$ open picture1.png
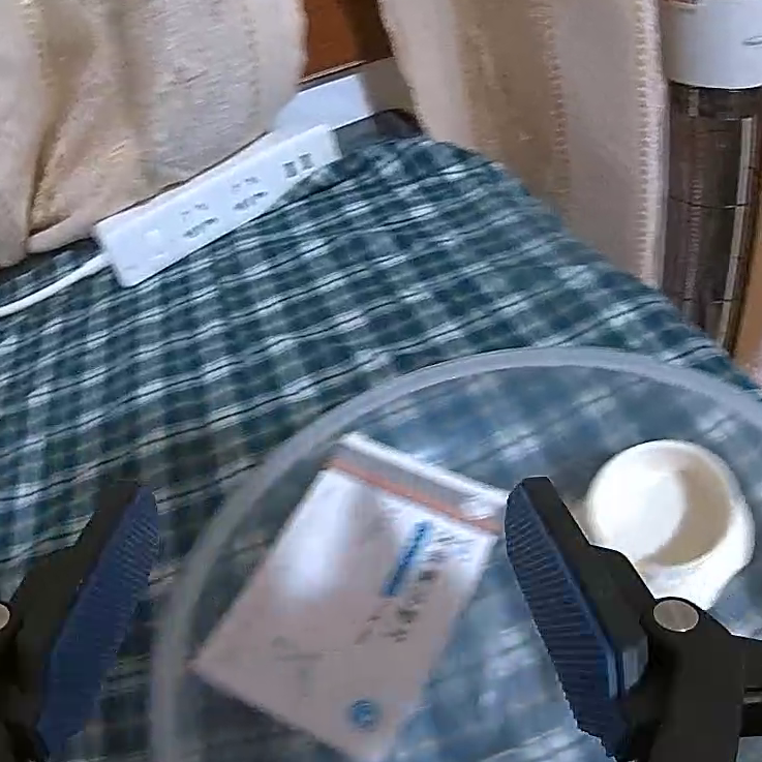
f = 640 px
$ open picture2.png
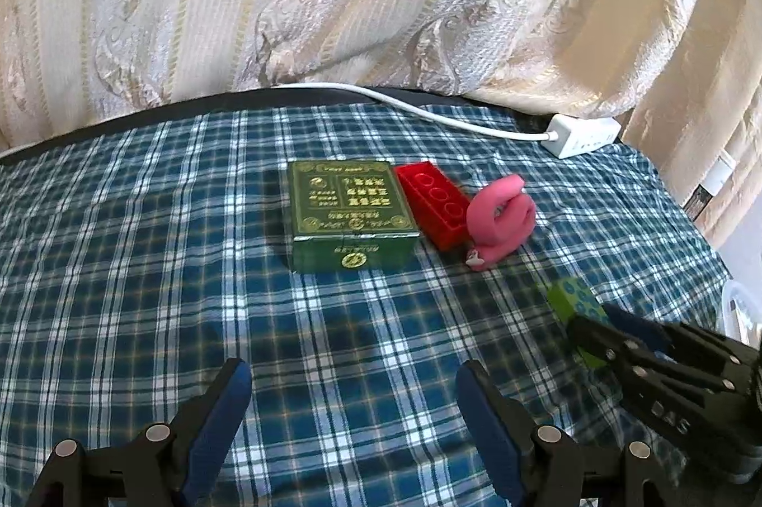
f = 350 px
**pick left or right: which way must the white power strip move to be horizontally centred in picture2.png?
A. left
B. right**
A.

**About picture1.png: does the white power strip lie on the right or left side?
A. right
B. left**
B.

